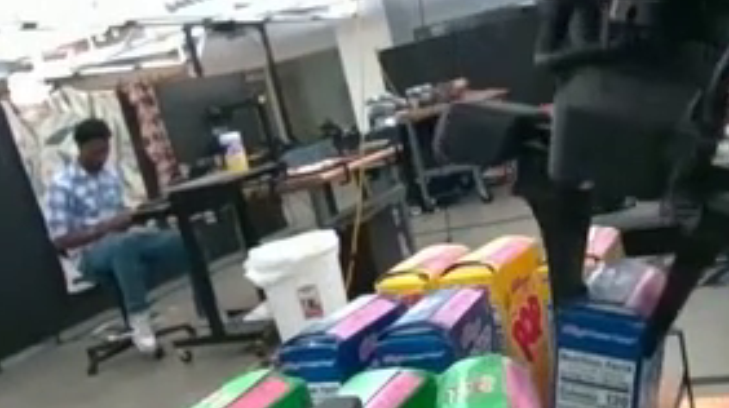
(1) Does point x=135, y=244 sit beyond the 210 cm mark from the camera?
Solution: yes
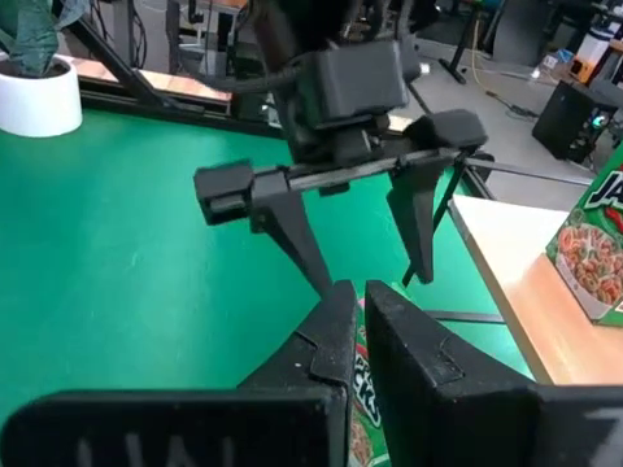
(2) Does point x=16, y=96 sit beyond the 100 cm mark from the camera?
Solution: no
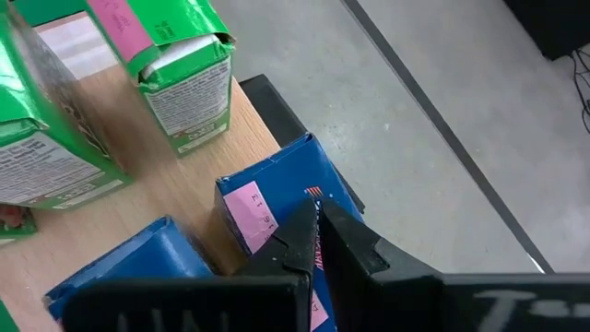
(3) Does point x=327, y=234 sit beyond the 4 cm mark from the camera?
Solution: yes
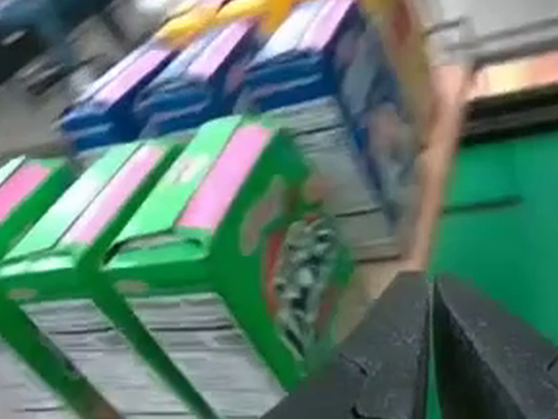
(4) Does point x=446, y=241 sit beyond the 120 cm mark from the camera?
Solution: no
